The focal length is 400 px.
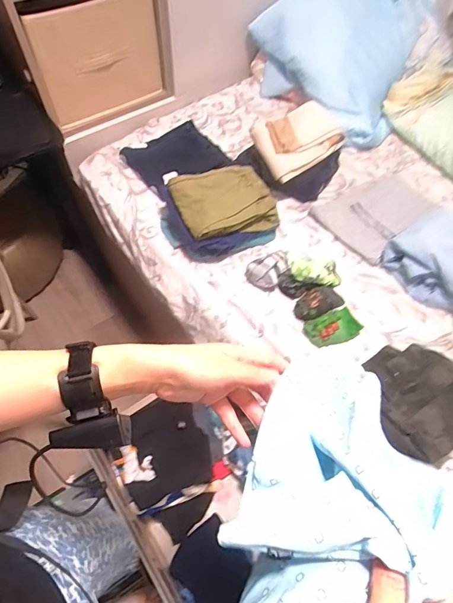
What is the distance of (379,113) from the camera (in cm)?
125.2

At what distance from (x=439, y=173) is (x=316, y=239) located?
0.490 metres

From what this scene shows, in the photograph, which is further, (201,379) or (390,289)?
(390,289)

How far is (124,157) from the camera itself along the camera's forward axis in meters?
1.150

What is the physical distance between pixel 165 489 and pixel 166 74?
1.221 meters

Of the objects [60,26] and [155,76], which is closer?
[60,26]

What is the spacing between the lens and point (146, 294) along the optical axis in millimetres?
1918

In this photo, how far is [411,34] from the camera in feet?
4.079

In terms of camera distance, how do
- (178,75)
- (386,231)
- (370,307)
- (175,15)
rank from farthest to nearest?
(178,75), (175,15), (386,231), (370,307)

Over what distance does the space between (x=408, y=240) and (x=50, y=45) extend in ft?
3.445

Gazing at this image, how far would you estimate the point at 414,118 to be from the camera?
4.245 ft

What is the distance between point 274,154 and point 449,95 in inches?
26.84

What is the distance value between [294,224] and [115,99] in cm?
70.5

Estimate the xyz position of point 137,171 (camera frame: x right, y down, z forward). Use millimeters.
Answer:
(-251, -369, 1134)

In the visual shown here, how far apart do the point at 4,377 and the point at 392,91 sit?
139.0cm

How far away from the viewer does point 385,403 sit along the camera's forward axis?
756mm

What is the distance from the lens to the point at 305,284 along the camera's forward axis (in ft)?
3.060

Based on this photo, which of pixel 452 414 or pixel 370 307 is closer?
pixel 452 414

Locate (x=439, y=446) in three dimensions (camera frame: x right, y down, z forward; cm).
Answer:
(38.3, 26.0, 71.8)

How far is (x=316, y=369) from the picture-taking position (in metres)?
0.416

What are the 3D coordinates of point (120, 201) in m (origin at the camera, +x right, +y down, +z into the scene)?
(-0.295, -0.281, 1.117)

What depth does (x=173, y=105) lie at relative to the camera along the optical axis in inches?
52.99

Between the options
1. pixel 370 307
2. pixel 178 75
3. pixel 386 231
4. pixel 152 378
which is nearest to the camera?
pixel 152 378
